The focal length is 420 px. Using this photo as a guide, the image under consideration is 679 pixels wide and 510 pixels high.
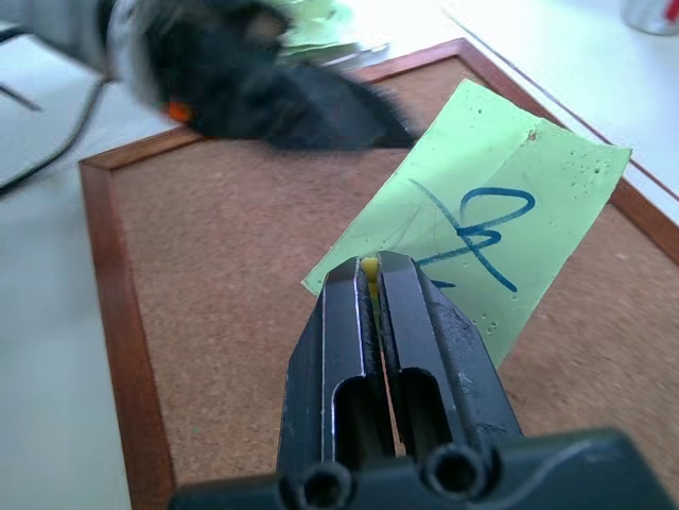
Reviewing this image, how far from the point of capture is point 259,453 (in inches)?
6.80

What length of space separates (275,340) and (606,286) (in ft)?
0.550

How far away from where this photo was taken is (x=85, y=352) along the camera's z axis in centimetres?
21.1

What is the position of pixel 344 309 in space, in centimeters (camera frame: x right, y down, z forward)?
(0.2, 1.0, 7.6)

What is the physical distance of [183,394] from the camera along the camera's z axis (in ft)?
0.628

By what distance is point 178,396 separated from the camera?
7.52 inches

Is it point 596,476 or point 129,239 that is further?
point 129,239

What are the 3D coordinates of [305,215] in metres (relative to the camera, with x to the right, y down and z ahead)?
(-0.018, -0.022, 0.242)

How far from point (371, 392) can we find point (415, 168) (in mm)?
82

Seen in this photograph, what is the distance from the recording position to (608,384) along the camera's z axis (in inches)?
7.17

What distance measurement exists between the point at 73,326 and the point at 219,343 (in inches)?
3.34

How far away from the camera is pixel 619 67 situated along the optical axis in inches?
13.41

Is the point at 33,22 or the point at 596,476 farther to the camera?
the point at 33,22

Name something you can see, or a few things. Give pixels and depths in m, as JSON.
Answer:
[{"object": "green note", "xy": [477, 224], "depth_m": 0.115}]

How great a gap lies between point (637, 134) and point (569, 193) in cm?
25.0

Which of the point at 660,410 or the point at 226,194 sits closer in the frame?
the point at 660,410

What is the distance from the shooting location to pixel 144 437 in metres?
0.183

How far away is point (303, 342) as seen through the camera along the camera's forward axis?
2.95 inches
